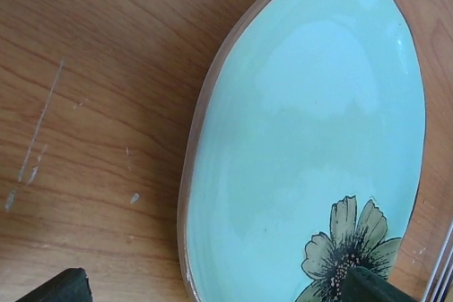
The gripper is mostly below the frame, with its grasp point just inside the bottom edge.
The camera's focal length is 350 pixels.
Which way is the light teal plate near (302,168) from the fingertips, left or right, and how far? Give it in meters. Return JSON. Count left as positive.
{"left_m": -0.045}
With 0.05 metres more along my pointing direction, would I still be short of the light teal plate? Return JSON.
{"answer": true}
